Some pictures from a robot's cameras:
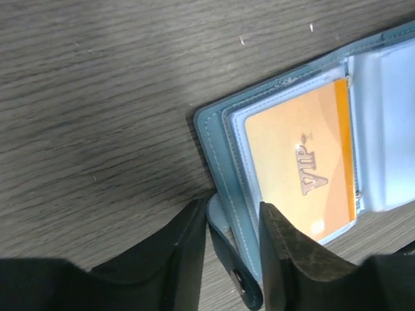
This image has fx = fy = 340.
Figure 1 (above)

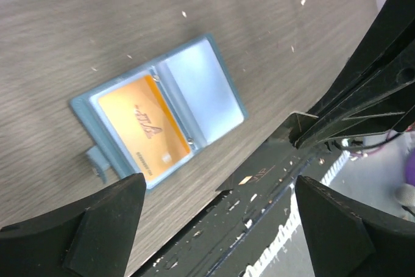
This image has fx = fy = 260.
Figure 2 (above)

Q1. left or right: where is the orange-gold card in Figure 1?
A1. right

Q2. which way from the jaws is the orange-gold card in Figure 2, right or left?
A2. left

